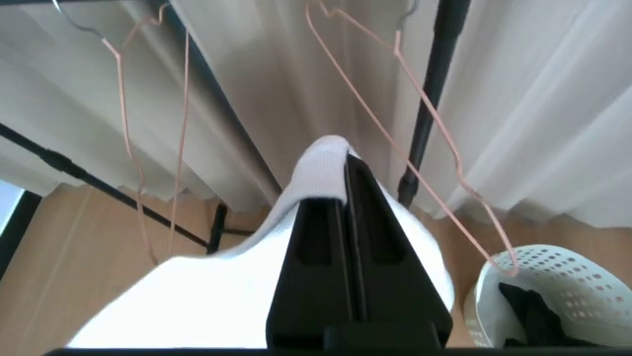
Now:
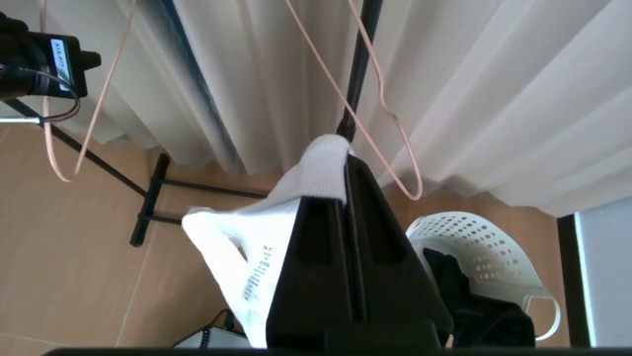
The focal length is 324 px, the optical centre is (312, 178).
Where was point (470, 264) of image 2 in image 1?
[559, 300]
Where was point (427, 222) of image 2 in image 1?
[501, 257]
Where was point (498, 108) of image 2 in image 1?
[573, 132]
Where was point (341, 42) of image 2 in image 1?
[390, 89]
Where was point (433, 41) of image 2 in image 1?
[489, 75]
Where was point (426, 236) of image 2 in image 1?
[501, 271]
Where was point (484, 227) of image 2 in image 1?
[571, 260]
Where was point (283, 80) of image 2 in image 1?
[333, 129]
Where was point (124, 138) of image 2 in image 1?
[185, 192]
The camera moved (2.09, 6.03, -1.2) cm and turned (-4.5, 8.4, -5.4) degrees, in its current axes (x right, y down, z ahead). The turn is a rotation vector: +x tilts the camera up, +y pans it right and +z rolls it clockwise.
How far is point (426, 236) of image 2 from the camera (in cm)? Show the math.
Same point in image 1: (501, 271)
Lens distortion: small
With the camera's turn undone = (501, 271) rotated by (4.5, -8.4, 5.4) degrees = (432, 252)
Parallax in y = 252 − 236 = 16 px
Pixels from centre = 252 − 178 = 74 px
Depth = (focal length × move down − pixels from centre × move ahead) ÷ parallax = (324 × 6.03 − 74 × (-1.2)) ÷ 16 = (1953.72 − (-88.8)) ÷ 16 = 2042.52 ÷ 16 = 127.7 cm
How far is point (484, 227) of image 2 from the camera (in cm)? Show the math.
Same point in image 1: (571, 260)
Lens distortion: small
With the camera's turn undone = (571, 260) rotated by (4.5, -8.4, 5.4) degrees = (491, 246)
Parallax in y = 246 − 227 = 19 px
Pixels from centre = 246 − 178 = 68 px
Depth = (focal length × move down − pixels from centre × move ahead) ÷ parallax = (324 × 6.03 − 68 × (-1.2)) ÷ 19 = (1953.72 − (-81.6)) ÷ 19 = 2035.32 ÷ 19 = 107.1 cm
